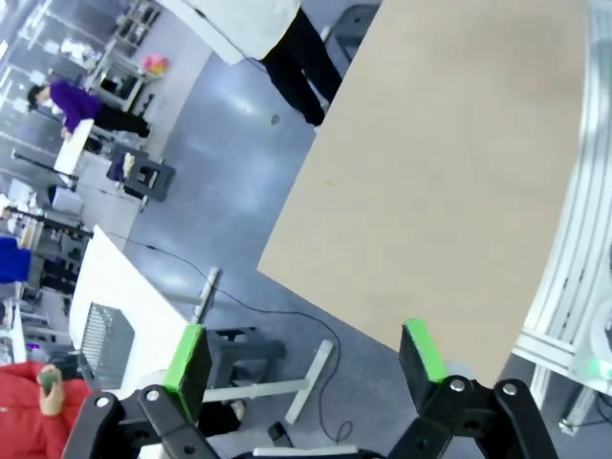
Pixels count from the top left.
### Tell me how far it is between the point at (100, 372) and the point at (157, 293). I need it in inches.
About 16.3 inches.

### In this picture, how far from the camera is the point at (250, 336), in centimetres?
About 192.6 centimetres.

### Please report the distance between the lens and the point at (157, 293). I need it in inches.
About 44.0 inches.

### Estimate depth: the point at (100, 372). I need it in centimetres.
About 108.4 centimetres.

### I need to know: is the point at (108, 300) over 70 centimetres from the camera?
Yes.

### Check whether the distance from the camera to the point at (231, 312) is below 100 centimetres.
No.

